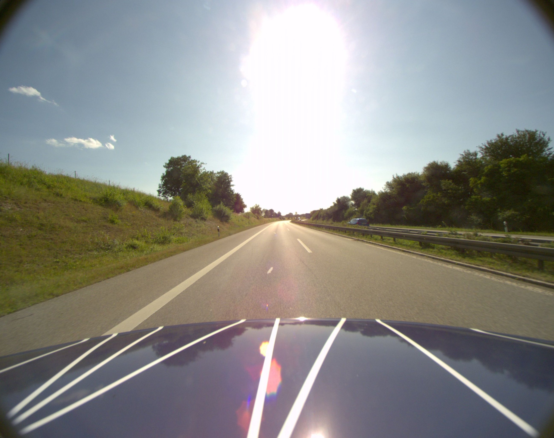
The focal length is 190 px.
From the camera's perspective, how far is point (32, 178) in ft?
37.4

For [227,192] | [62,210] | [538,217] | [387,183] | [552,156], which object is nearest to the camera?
[62,210]

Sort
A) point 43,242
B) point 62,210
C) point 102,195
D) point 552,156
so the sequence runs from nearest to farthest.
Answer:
point 43,242 < point 62,210 < point 102,195 < point 552,156

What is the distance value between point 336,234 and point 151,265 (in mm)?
15439

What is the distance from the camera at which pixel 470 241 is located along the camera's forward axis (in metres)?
6.56

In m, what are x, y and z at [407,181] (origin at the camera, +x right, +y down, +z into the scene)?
(23.85, -7.33, 35.99)

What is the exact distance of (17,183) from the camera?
10.8 metres

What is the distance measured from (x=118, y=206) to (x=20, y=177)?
4.77m

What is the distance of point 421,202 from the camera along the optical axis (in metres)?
30.2

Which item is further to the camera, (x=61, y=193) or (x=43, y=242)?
(x=61, y=193)

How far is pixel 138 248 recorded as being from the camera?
11.5m

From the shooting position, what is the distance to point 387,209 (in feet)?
130

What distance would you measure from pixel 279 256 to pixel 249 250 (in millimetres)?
2262

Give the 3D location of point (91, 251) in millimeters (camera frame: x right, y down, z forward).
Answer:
(-8909, 1452, 9275)

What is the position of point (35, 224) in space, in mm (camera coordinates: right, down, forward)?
(-10867, 163, 8720)

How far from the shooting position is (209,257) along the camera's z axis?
8567 mm

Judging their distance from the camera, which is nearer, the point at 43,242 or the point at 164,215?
the point at 43,242

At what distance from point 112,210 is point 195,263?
11602 mm

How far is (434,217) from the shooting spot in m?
29.2

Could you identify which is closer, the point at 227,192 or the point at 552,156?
the point at 552,156

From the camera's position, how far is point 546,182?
1894 centimetres

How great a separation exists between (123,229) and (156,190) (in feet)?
116

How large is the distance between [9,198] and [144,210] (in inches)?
343
